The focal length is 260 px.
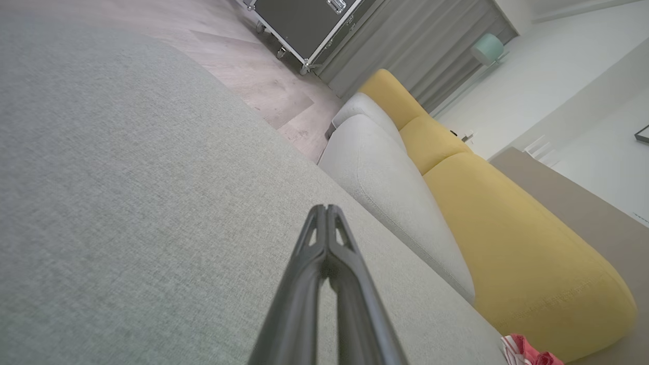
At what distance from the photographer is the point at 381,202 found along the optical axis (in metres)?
0.650

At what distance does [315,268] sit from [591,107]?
2.342m

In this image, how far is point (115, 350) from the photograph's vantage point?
10.6 cm

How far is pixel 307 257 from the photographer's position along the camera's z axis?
0.075 metres

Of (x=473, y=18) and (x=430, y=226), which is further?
(x=473, y=18)

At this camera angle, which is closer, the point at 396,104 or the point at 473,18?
the point at 396,104

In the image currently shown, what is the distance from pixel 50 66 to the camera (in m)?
0.182

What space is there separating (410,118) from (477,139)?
0.787 meters

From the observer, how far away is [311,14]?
88.19 inches

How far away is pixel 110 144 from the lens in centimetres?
17.2

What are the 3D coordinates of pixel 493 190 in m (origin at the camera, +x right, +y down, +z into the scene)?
(0.749, 0.035, 1.114)

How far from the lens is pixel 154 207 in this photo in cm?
16.3

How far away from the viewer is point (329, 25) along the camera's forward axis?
2.263 meters

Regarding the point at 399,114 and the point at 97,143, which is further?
the point at 399,114

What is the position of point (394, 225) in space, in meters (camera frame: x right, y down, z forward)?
(0.177, 0.109, 0.644)

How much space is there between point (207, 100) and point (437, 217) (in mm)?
852

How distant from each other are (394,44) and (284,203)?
140.81 inches

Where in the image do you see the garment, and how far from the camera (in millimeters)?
(527, 353), 406 millimeters
